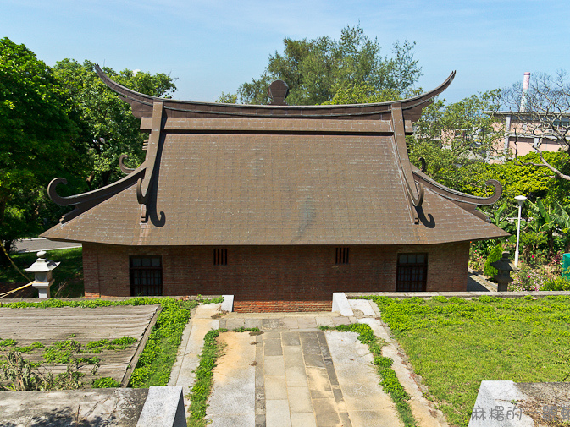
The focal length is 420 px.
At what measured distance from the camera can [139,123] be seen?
25.2m

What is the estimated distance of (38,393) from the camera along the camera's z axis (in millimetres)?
5972

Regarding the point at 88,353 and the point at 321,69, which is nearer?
the point at 88,353

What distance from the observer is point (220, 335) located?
9.66m

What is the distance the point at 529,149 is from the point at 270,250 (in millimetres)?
46025

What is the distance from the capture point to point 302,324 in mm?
10281

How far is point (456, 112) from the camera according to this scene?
80.2 feet

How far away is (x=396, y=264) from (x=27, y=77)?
54.7 ft

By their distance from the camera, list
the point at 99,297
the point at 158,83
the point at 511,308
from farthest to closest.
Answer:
the point at 158,83, the point at 99,297, the point at 511,308

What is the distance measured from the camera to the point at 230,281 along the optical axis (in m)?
13.2

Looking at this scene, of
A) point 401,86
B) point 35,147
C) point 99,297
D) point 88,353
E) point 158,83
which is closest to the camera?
point 88,353

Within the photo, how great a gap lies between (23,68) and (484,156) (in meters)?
24.9

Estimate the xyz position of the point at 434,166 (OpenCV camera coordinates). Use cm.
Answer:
(839, -265, 2340)

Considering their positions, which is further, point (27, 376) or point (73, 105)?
point (73, 105)

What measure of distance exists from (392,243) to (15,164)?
15402 mm

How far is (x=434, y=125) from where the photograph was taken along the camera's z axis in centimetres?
2553

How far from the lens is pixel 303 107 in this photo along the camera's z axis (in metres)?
15.3

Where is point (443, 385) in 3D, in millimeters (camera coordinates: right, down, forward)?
(2869, 3128, 7570)

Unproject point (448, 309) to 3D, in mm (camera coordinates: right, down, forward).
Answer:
(4271, 2500, 10919)

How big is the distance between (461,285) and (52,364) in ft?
38.3

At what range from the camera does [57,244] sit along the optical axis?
31513 mm

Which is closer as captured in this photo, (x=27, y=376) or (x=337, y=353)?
(x=27, y=376)

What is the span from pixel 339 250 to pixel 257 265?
260 centimetres
